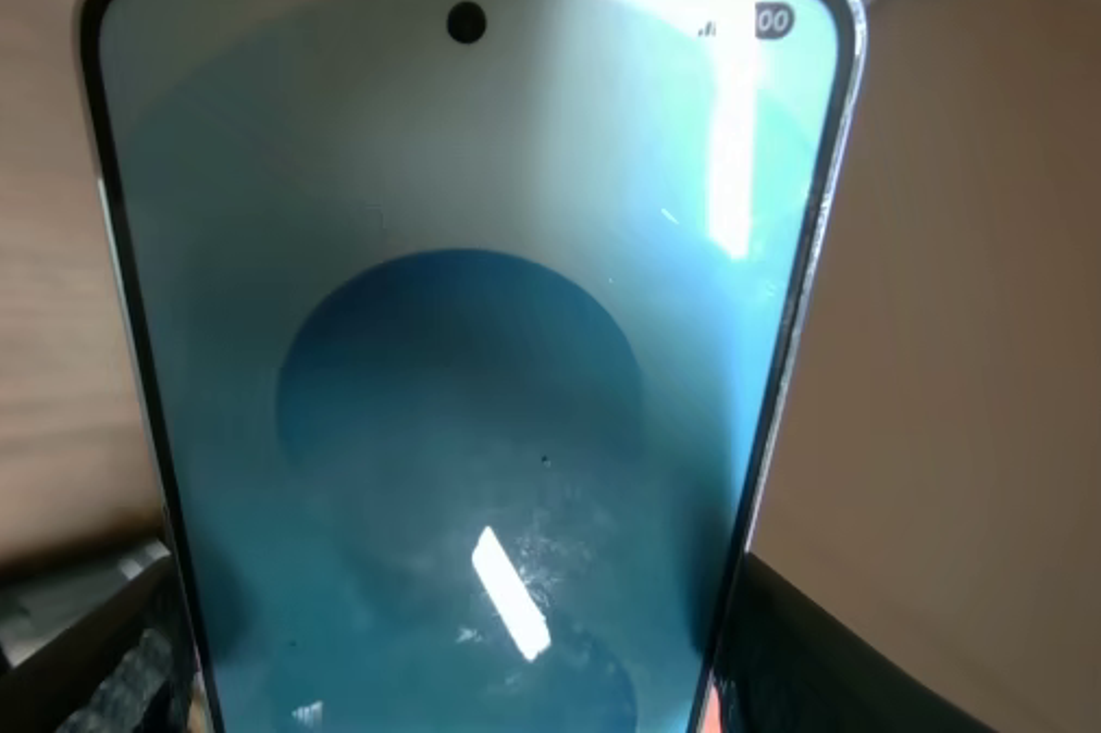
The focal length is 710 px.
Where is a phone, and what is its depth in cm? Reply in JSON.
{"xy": [468, 166], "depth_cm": 6.9}
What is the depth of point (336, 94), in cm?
6.6
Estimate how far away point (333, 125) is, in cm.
6.7
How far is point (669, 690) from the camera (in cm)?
9.2
